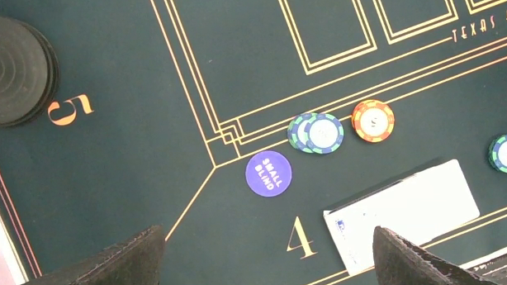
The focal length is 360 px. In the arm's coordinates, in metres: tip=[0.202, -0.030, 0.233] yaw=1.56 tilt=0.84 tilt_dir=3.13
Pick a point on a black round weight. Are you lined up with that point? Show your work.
Black round weight: at (0, 101)
Spot straight below the gripper: (277, 198)
Error right in the image: about -0.271 m
Error up in the image: about 0.095 m
Image right, in the arm's axes = (cos(yaw), sin(yaw)) = (cos(1.56), sin(1.56)) = (0.011, 1.000)
Image up, in the arm's axes = (-sin(yaw), cos(yaw)) = (-1.000, 0.011)
Move = error right * image right + error up * image up = -0.271 * (0.011, 1.000) + 0.095 * (-1.000, 0.011) = (-0.098, -0.270) m
Target = tip + move = (0.202, -0.030) + (-0.098, -0.270) = (0.104, -0.300) m
Distance to move = sqrt((-0.098)^2 + (-0.270)^2) = 0.287 m
Lined up (within 0.02 m)? 0.287 >= 0.02, so no
